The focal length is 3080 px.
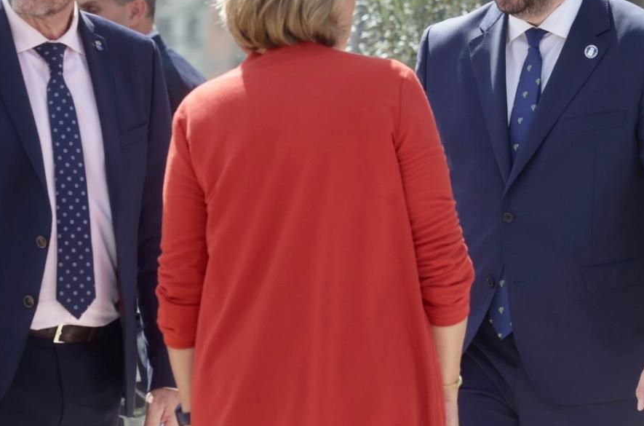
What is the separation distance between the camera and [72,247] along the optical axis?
271 inches

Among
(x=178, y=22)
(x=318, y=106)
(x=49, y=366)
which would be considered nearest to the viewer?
(x=318, y=106)

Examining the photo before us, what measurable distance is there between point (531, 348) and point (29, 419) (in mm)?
1213

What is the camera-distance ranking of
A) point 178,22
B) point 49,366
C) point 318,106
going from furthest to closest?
point 178,22, point 49,366, point 318,106

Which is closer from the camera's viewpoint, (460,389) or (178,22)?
(460,389)

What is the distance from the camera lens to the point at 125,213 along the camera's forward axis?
704cm

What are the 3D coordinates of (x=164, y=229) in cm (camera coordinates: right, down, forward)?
(-30, 3, 593)

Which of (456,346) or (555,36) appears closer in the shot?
(456,346)

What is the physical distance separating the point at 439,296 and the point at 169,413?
150cm

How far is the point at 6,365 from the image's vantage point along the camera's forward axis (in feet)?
21.8

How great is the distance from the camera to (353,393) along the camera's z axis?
18.7 ft

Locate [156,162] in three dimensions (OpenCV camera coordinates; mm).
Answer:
(-397, -123, 7411)

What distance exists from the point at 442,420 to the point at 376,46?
229 inches

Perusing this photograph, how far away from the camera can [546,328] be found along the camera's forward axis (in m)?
7.24

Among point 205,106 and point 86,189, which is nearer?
point 205,106

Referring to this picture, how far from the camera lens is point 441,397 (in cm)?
589

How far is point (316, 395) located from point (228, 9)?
2.58 ft

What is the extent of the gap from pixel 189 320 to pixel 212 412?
237mm

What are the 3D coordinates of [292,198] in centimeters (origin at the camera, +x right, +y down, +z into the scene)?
(-6, -3, 568)

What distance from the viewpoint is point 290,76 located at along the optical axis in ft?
18.8

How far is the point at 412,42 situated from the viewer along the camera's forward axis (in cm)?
1151

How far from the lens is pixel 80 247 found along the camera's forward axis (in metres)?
6.91

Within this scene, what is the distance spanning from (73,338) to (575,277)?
3.93 feet
